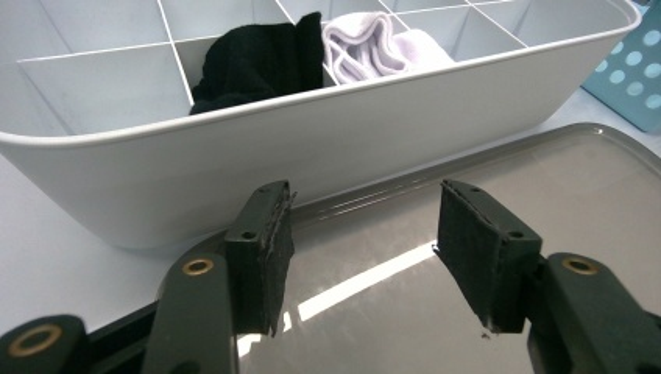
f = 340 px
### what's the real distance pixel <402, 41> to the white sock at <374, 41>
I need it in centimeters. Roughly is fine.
2 cm.

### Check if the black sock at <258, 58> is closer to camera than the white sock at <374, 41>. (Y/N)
Y.

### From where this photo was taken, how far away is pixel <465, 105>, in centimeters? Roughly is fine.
16 cm.

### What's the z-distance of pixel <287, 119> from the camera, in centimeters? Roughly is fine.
11 cm.

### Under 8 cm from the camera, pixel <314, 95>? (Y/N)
N.

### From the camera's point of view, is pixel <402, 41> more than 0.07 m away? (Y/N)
Y.

